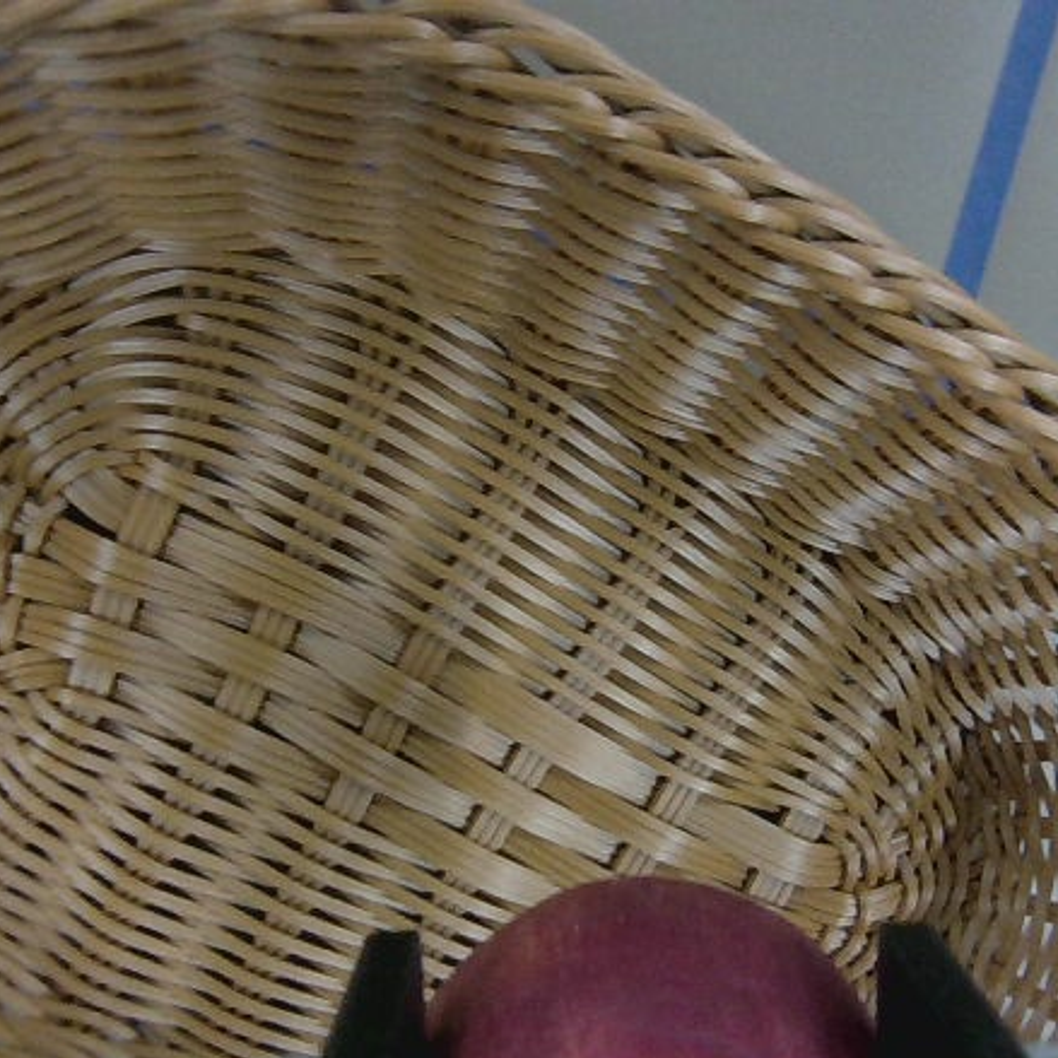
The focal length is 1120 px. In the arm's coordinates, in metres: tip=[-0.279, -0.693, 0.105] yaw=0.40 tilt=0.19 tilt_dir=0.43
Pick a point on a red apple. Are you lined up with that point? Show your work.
Red apple: at (642, 1018)
Spot straight below the gripper: (646, 981)
Gap right in the picture ≈ -0.008 m
Gap up in the picture ≈ 0.008 m (measured parallel to the ground, though from here the point appears below the landing spot)
Picture right, in the arm's axes = (cos(yaw), sin(yaw)) = (cos(0.40), sin(0.40)) = (0.921, 0.389)
Picture up, in the arm's axes = (-sin(yaw), cos(yaw)) = (-0.389, 0.921)
Move = gap right * picture right + gap up * picture up = -0.008 * (0.921, 0.389) + 0.008 * (-0.389, 0.921) = (-0.010, 0.004) m
Goal = tip + move = (-0.279, -0.693) + (-0.010, 0.004) = (-0.289, -0.689) m
Distance to move = sqrt((-0.010)^2 + 0.004^2) = 0.011 m
Lined up (within 0.02 m)? 0.011 < 0.02, so yes
